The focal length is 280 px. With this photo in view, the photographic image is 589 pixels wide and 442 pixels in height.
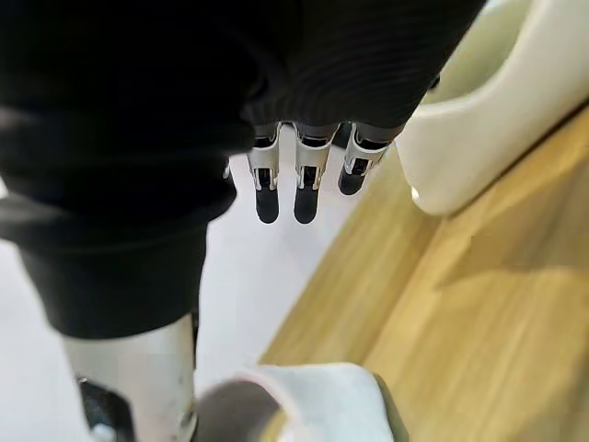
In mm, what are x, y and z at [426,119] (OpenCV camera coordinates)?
(74, -60, 148)

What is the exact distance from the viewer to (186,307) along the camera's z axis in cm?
6.2

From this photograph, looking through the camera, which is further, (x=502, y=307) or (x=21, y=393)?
(x=21, y=393)

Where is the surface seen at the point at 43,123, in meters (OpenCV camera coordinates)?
(-0.035, -0.016, 0.041)

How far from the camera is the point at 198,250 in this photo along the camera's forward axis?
6.1 centimetres

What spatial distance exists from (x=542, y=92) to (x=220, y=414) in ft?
0.712

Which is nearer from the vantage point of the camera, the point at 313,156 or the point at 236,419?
the point at 313,156

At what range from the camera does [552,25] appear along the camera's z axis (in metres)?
0.091

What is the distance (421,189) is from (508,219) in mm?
86

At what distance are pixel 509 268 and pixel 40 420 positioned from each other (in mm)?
496

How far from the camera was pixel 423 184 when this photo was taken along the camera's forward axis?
20.4 cm

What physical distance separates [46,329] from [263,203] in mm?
392

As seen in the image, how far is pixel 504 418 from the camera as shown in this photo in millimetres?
81

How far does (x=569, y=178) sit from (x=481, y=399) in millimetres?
88

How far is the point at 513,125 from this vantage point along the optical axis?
0.402 ft

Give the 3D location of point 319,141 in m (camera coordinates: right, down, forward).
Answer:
(0.015, -0.040, 0.123)

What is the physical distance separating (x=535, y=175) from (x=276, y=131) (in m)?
0.118

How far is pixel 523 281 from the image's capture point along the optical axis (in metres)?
0.103

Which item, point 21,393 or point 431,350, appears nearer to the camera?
point 431,350

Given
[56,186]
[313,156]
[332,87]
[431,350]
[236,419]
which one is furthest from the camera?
[236,419]

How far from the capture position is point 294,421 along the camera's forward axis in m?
0.096

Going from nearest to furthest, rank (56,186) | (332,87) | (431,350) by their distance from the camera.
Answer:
(56,186)
(332,87)
(431,350)

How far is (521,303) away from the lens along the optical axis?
9.8 centimetres
